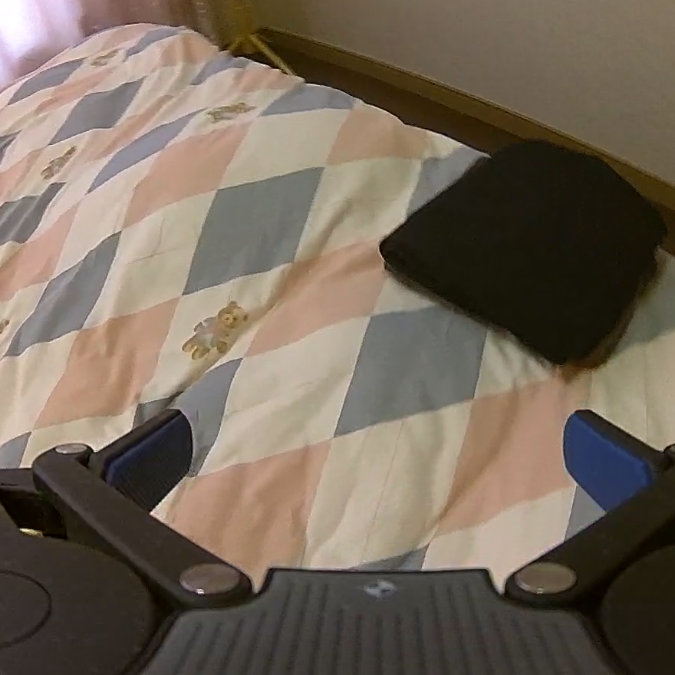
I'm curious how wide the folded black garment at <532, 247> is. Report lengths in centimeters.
23.9 centimeters.

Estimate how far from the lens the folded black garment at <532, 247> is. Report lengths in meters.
0.559 meters.

